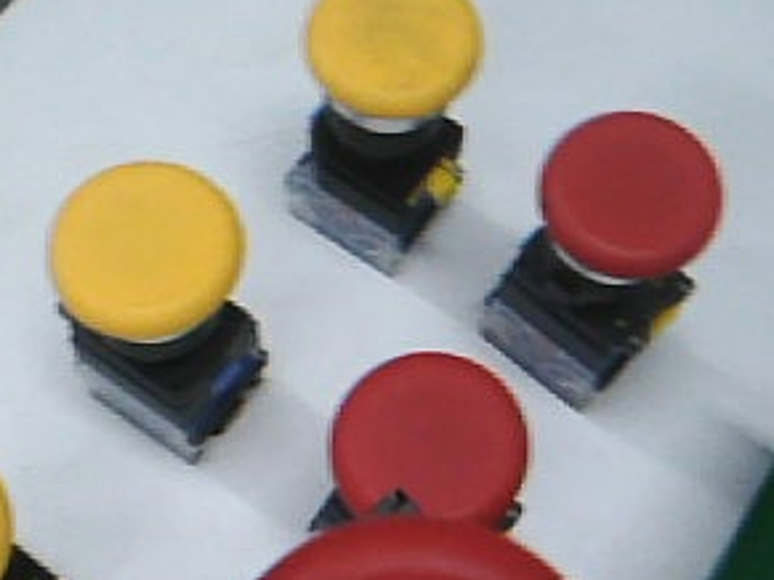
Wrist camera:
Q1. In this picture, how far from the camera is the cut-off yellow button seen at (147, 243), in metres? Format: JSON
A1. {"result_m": 0.253}

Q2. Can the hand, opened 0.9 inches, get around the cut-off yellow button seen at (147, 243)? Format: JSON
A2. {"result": false}

